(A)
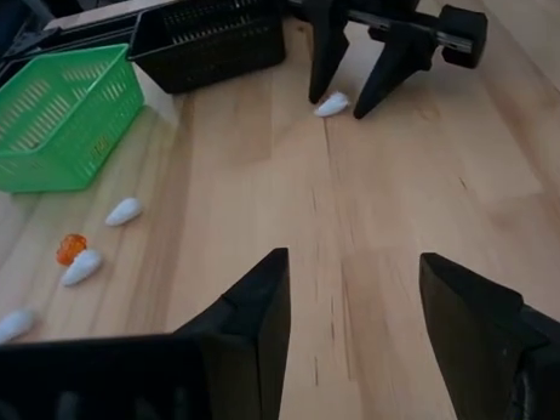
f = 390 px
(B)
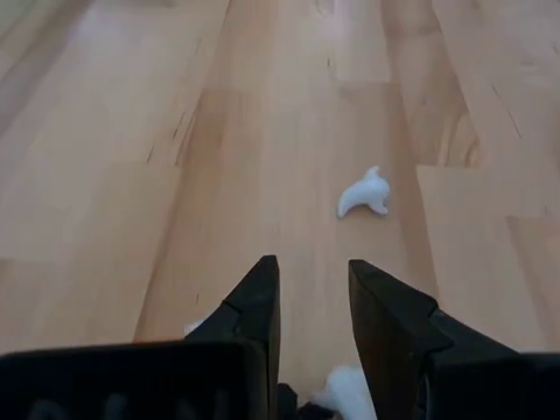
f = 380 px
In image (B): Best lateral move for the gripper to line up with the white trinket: right.
